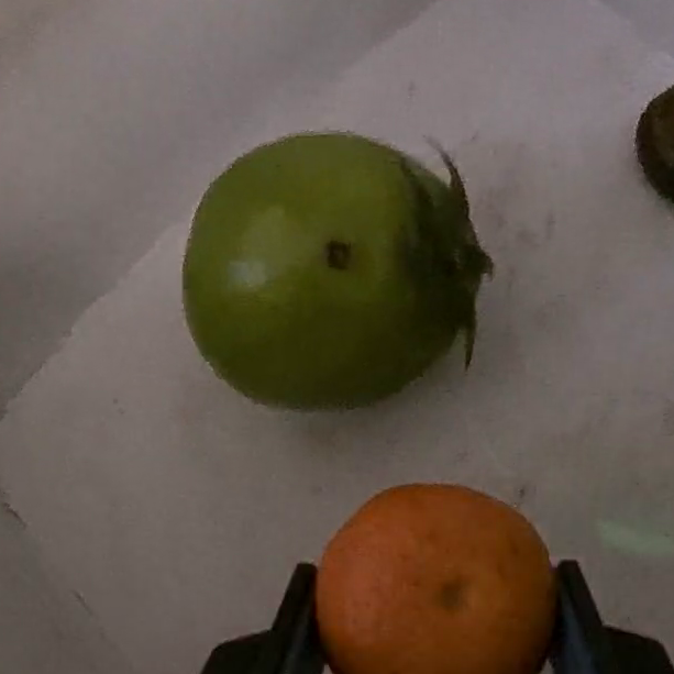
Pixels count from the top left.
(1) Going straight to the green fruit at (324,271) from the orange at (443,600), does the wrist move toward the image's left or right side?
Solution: left
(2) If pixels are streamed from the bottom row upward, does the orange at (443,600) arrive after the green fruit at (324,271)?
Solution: no
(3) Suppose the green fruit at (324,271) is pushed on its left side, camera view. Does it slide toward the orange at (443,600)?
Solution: yes
